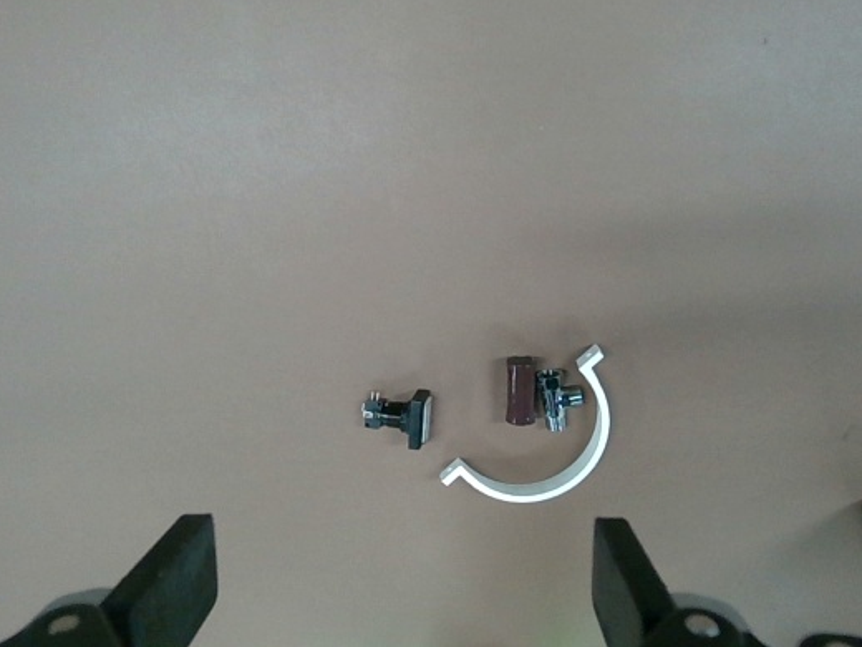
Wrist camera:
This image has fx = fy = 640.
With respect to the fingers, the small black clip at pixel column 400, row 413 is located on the left.
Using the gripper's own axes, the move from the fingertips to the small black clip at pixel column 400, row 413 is 1.3 inches left, 2.9 inches down and 17.4 inches forward.
